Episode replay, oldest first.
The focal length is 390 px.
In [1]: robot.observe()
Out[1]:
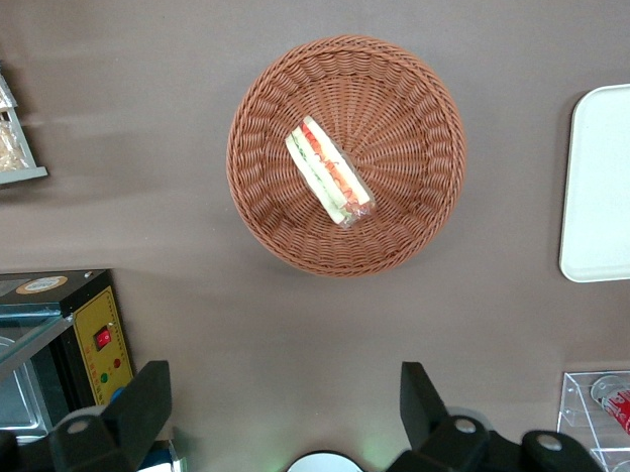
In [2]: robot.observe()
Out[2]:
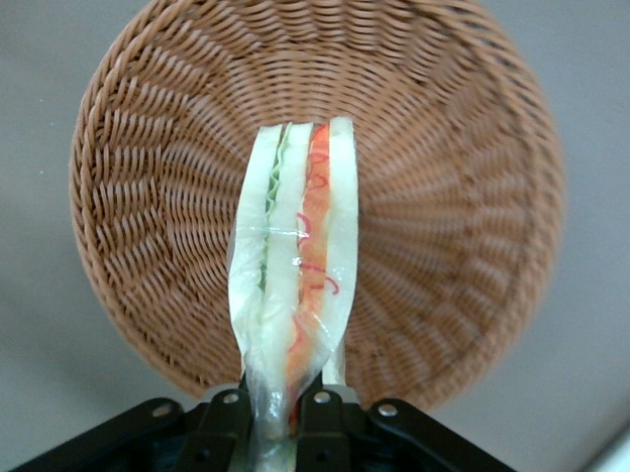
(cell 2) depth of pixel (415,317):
28 cm.
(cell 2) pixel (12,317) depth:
34 cm.
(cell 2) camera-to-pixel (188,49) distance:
23 cm.
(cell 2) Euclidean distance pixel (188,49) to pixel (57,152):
14 cm.
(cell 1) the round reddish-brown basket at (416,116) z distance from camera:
50 cm.
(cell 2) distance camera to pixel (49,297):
33 cm.
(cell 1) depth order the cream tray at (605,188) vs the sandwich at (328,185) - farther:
The cream tray.
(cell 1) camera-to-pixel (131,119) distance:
53 cm.
